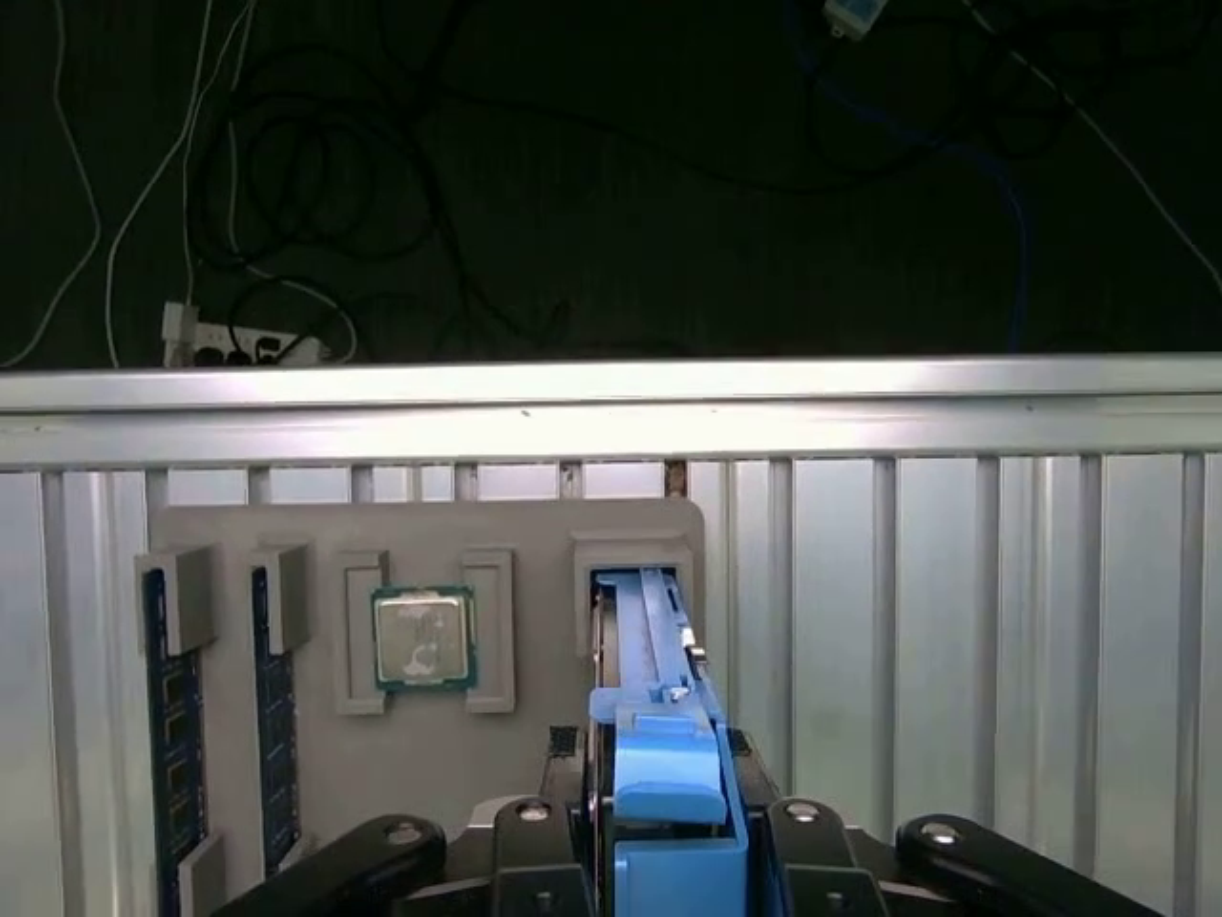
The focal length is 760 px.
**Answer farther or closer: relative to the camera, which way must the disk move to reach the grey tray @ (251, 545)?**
farther

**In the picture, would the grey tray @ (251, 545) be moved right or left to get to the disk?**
right

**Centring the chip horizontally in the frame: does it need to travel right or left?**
right

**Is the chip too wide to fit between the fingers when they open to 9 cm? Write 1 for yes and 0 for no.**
0

